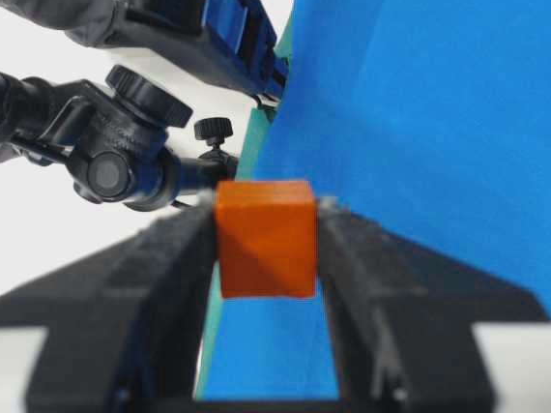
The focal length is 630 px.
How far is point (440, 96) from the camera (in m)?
0.405
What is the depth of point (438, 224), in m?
0.405
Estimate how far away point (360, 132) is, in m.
0.415
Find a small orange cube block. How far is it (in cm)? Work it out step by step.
Location: (266, 237)
Endpoints: (265, 181), (265, 297)
Size in pixels = 297 - 181 = 116 px
Physical size ≈ 2.9 cm
Distance = focal length * physical size / size in pixels = 630 * 2.9 / 116 = 15.8 cm
